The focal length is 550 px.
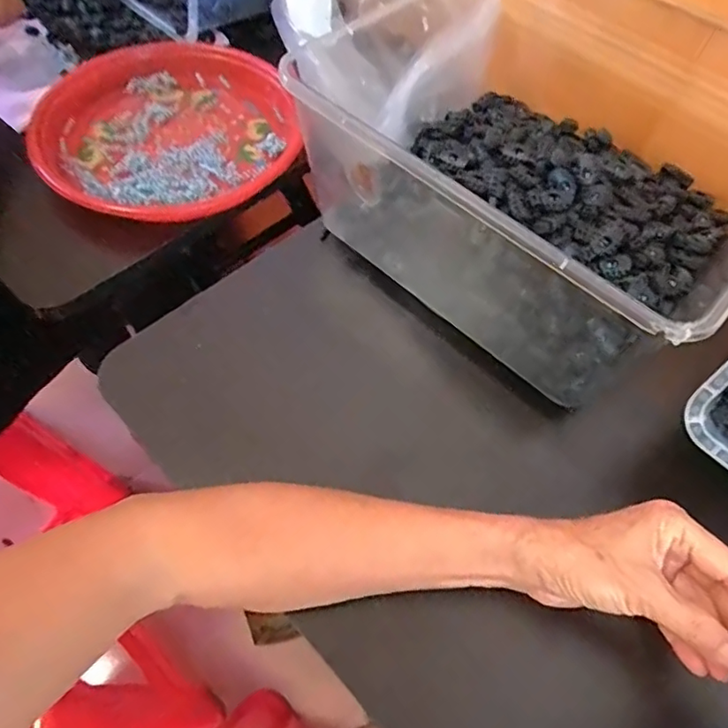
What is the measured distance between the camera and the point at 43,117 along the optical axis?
0.541m

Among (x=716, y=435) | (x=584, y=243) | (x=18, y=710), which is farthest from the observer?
(x=584, y=243)

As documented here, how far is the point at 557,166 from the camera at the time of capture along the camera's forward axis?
41.3cm

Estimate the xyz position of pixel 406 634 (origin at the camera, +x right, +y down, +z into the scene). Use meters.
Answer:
(0.027, 0.171, 0.349)

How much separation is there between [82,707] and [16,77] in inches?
28.49

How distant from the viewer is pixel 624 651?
337 mm

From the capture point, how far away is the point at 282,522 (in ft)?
0.950

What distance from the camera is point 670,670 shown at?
1.083 feet

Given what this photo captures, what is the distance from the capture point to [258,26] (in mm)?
687

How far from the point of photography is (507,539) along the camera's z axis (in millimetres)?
296

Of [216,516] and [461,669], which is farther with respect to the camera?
[461,669]

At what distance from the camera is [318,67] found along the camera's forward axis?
52.7 cm

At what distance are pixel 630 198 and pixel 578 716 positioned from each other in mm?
355

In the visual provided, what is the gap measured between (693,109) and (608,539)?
39.3 cm

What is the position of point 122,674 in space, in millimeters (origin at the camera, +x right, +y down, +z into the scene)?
(-315, 405, 721)

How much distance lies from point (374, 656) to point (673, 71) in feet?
1.695

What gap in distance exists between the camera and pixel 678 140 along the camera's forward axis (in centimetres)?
49.8

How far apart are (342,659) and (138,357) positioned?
24.8 cm

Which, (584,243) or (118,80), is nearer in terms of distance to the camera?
(584,243)

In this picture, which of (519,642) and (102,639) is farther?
(519,642)

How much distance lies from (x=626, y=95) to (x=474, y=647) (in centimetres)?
48.3

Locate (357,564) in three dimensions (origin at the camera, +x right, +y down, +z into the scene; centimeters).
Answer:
(-0.3, 10.5, 29.1)

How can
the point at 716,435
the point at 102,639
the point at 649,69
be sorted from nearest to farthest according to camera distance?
the point at 102,639 → the point at 716,435 → the point at 649,69
